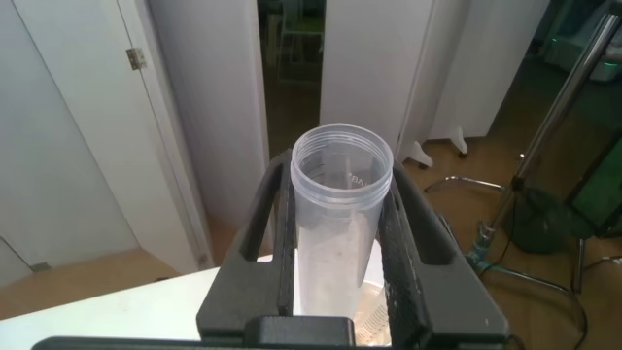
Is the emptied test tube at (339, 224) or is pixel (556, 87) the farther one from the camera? pixel (556, 87)
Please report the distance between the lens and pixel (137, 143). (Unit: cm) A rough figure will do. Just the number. 83
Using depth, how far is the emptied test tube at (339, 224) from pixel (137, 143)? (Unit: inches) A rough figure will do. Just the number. 34
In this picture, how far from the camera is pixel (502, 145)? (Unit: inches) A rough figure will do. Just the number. 76
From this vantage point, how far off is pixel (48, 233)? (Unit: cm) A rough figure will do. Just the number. 117
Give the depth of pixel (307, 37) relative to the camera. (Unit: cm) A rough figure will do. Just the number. 234
